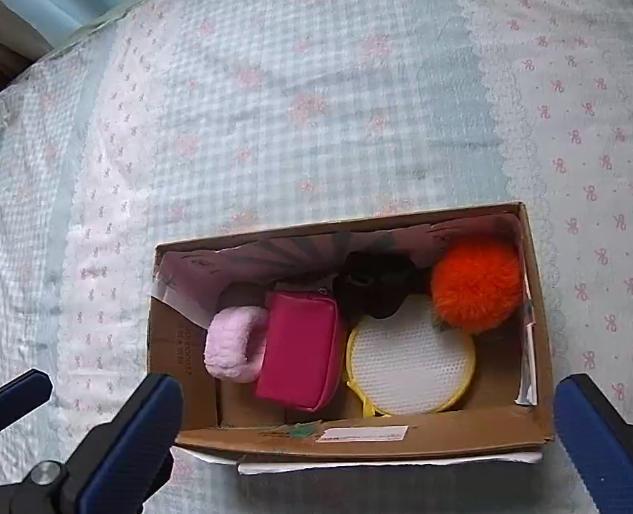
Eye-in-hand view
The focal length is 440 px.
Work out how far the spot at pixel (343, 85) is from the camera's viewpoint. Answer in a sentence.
It's 47.2 centimeters away.
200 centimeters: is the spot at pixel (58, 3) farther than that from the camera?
no
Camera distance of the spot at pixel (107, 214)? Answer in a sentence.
Its depth is about 57.3 centimeters.
